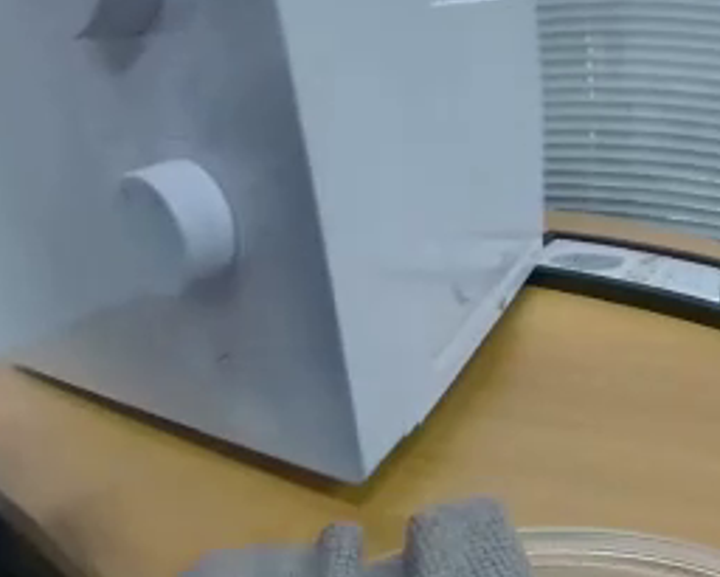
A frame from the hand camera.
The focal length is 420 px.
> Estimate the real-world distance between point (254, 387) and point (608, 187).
727 millimeters
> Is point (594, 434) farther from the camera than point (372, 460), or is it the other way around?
point (594, 434)
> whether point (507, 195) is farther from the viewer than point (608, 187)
nope
